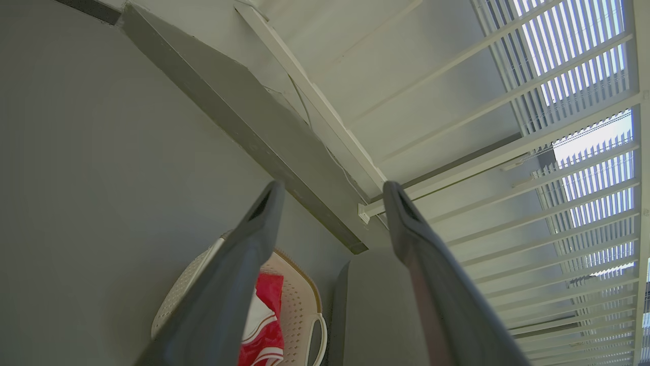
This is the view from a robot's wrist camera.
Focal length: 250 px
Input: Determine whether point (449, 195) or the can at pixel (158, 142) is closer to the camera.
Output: I can't answer that: there isn't a can in the photo.
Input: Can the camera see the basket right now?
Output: Yep.
